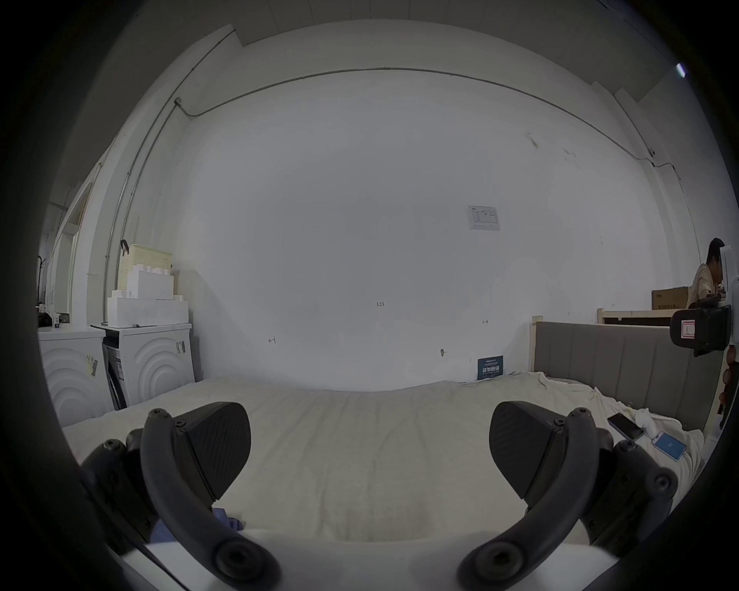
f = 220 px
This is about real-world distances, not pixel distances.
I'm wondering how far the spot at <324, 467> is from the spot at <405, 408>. 0.47 m
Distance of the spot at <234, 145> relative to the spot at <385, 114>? 1.26 m
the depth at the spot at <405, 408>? 0.84 m
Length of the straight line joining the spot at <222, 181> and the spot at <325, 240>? 1.05 m
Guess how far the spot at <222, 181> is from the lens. 1.29 m
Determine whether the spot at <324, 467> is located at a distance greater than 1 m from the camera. No
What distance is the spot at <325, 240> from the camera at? 1.23 m
